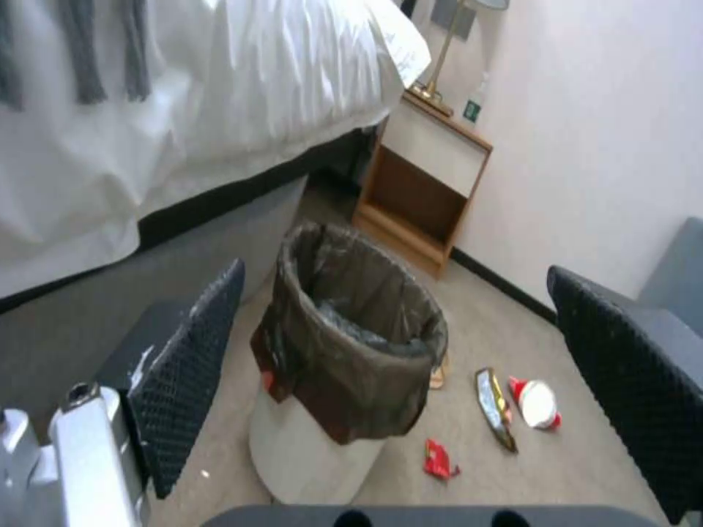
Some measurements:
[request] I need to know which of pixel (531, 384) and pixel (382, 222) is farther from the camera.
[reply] Pixel (382, 222) sits farther back.
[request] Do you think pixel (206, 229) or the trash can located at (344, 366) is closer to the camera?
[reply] Pretty sure it's the trash can located at (344, 366).
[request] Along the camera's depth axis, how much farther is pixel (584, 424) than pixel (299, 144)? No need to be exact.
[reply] The gap is 39cm.
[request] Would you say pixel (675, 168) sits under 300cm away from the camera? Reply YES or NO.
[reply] YES.
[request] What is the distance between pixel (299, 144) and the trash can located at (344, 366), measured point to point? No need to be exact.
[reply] I get 42cm.
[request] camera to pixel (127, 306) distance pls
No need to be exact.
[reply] It's roughly 50cm from the lens.
